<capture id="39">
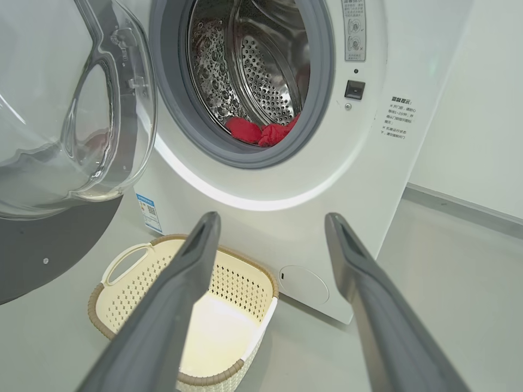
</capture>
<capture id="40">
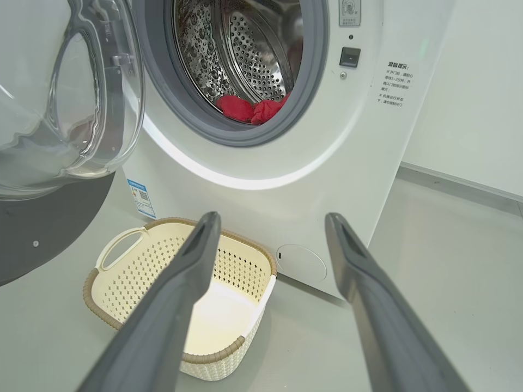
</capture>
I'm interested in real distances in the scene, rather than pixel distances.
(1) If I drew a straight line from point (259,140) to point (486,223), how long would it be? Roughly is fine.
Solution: about 77 cm
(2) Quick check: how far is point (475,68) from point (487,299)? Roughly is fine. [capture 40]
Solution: about 57 cm
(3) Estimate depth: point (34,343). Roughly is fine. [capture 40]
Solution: about 45 cm
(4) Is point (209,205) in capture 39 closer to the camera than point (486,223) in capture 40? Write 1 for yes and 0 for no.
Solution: 1
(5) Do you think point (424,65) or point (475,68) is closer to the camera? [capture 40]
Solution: point (424,65)
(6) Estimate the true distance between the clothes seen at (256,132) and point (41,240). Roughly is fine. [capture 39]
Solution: about 36 cm
